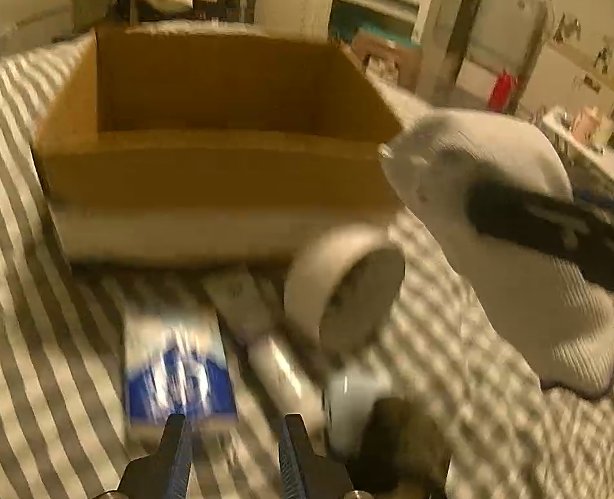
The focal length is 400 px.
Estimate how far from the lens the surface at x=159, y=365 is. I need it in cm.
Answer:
17.7 centimeters
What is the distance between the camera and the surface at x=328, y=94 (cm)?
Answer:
36.3 centimeters
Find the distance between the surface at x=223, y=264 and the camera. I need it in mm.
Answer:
256 millimeters
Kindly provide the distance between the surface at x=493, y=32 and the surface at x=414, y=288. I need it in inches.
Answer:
131.0 inches
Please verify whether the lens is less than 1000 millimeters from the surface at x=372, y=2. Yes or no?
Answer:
no
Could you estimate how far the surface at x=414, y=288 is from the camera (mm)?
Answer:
298 millimeters
